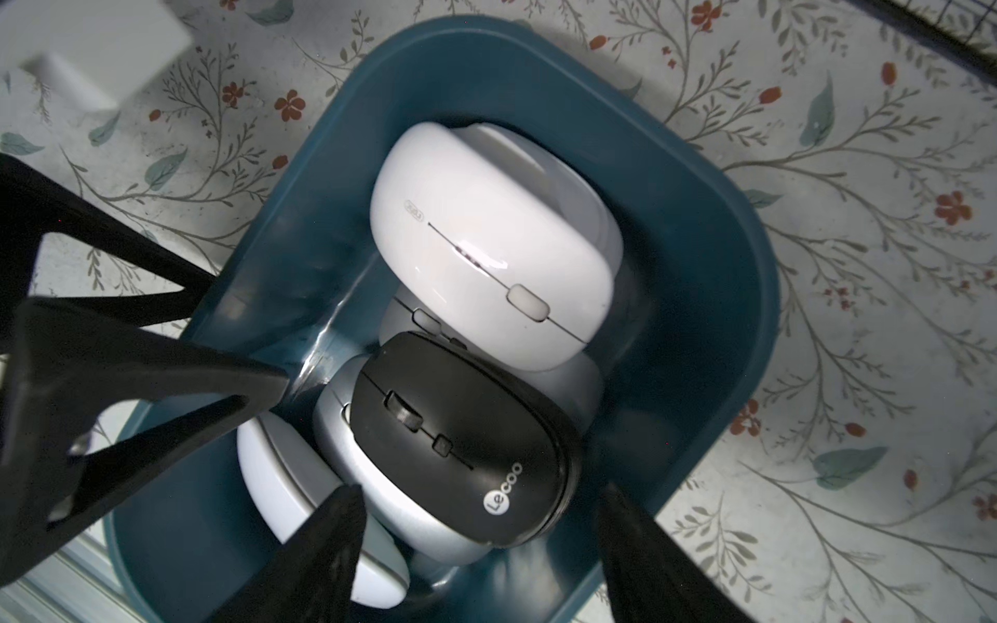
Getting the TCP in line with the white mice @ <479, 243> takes 0.4 centimetres to the left and 5.1 centimetres up.
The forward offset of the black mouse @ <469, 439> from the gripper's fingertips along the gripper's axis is 3.5 centimetres.
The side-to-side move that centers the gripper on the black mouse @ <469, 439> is 0.7 centimetres to the left.
